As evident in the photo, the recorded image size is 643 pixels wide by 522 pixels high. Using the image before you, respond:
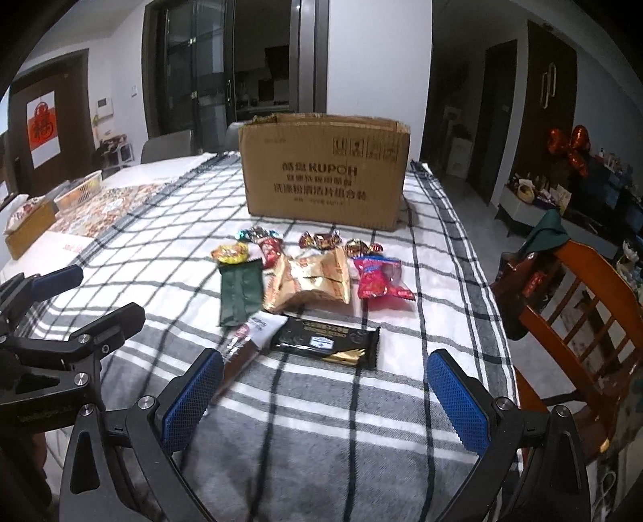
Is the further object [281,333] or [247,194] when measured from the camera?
[247,194]

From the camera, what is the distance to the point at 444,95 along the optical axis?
8.524 ft

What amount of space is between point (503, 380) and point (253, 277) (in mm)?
279

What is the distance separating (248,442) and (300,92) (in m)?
1.870

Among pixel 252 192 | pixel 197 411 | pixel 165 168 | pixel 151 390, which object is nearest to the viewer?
pixel 197 411

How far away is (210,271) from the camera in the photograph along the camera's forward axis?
0.285 m

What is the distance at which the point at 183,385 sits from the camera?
0.073m

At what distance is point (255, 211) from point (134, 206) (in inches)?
15.03

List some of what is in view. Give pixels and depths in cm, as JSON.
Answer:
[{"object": "scattered wrapped snacks", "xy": [310, 277], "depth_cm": 22.6}, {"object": "open brown cardboard box", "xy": [324, 173], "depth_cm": 31.3}]

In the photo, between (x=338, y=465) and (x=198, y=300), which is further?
(x=198, y=300)

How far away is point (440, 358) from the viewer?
0.097 meters

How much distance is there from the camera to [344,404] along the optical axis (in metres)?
0.171

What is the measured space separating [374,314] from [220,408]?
0.544 ft

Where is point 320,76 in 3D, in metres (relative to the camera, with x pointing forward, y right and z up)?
(1.120, -0.028, 1.188)

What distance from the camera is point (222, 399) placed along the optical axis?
6.65 inches

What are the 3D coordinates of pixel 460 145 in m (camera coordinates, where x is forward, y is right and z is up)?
(2.748, 1.899, 1.842)

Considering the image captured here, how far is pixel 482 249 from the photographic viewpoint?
1.673 metres

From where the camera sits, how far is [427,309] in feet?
0.803
